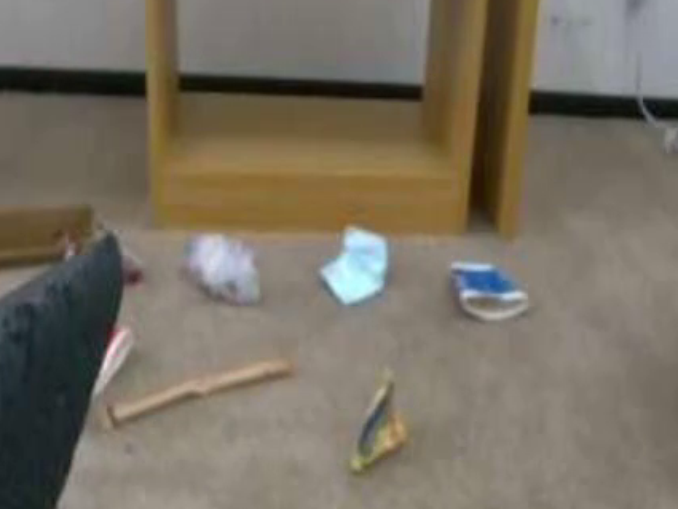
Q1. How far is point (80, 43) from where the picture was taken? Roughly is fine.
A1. 1.9m

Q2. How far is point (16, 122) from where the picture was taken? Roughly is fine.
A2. 1.8m

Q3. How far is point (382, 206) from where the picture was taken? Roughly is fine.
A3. 1.4m

